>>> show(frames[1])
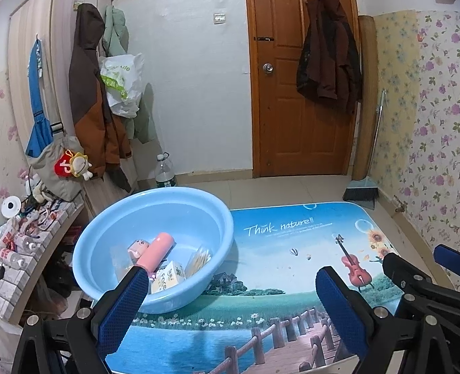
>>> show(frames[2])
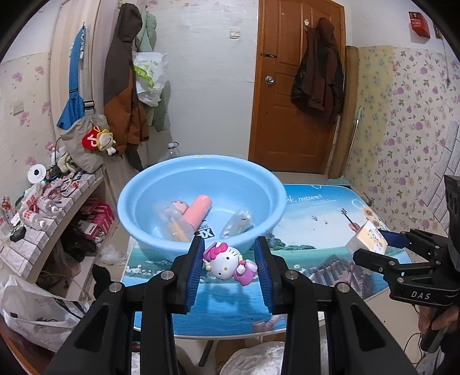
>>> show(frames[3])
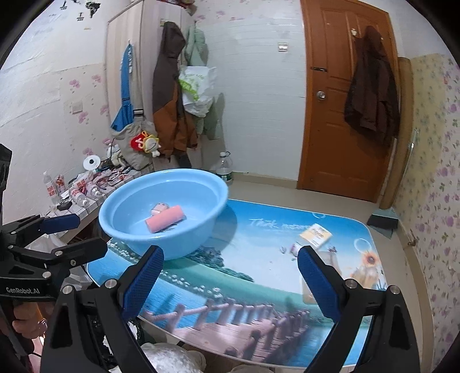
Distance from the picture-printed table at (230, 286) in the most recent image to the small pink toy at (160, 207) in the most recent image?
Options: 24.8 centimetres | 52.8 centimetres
24.8 centimetres
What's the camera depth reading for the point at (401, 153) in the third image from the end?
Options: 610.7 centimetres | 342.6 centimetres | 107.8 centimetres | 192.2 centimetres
107.8 centimetres
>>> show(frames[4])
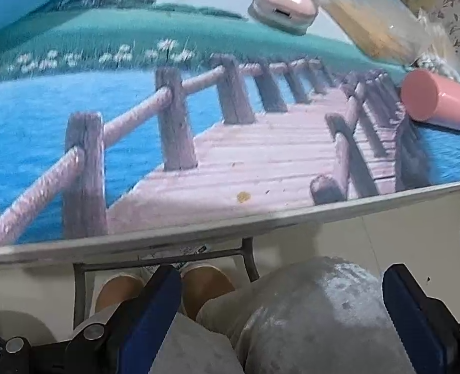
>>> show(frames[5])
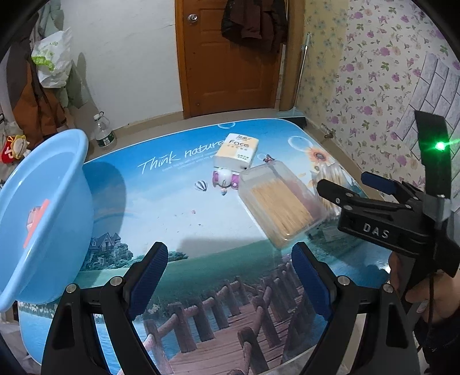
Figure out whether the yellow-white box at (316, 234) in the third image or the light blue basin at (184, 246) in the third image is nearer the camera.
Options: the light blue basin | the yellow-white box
the light blue basin
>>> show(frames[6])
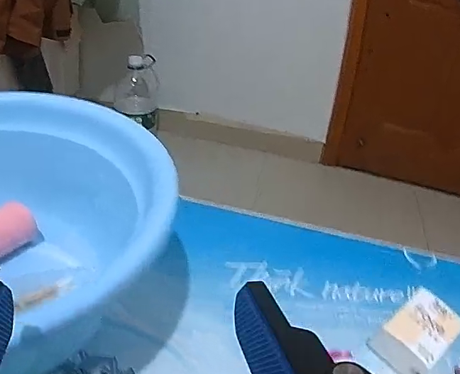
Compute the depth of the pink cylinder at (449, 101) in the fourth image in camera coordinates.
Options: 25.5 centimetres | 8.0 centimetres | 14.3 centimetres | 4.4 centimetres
14.3 centimetres
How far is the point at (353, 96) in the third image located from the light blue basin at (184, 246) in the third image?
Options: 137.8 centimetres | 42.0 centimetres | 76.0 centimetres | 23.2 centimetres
137.8 centimetres
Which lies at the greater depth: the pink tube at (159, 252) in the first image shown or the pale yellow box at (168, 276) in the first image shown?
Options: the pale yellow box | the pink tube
the pink tube
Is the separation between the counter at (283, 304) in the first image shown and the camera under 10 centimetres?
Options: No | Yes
No
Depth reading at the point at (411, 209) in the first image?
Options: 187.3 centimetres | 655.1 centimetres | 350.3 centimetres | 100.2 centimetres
100.2 centimetres
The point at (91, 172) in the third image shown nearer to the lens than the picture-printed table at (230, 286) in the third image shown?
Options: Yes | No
No
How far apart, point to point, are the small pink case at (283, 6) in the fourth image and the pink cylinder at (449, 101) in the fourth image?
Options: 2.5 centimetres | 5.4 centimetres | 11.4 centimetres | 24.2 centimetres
11.4 centimetres
